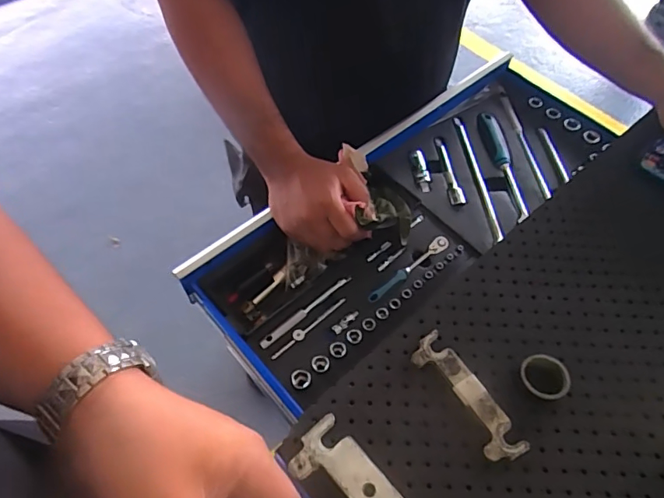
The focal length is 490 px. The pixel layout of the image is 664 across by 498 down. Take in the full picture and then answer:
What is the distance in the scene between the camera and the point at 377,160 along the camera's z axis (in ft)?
2.176

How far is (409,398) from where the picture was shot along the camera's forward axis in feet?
1.392

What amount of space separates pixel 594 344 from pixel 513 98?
42.5 centimetres

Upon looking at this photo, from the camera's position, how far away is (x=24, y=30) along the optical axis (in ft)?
7.228

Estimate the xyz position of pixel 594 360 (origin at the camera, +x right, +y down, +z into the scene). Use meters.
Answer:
(0.240, 0.102, 0.445)

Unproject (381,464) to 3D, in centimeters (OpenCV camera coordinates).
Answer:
(4.0, 17.5, 39.4)

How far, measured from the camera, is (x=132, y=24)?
2.156 m

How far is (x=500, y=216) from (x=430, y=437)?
329 mm

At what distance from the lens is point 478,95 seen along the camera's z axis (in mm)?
730

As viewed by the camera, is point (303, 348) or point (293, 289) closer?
point (303, 348)

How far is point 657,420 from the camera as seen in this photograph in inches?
16.35

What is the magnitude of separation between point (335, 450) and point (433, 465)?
8.2 cm

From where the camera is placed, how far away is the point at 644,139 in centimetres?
57.7

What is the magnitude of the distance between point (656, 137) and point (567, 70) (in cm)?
166.6

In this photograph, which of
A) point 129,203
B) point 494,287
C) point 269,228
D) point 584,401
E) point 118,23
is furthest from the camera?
point 118,23

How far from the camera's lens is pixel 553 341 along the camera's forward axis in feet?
1.488

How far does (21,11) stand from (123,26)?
21.90 inches

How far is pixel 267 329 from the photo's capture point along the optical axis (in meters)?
0.542

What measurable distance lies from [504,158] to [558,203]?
156mm

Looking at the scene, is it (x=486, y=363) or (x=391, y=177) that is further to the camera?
(x=391, y=177)

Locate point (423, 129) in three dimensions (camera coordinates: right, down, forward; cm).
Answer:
(13.2, -17.2, 69.7)

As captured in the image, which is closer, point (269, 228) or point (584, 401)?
point (584, 401)

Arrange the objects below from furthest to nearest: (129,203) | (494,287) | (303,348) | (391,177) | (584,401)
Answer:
(129,203) → (391,177) → (303,348) → (494,287) → (584,401)
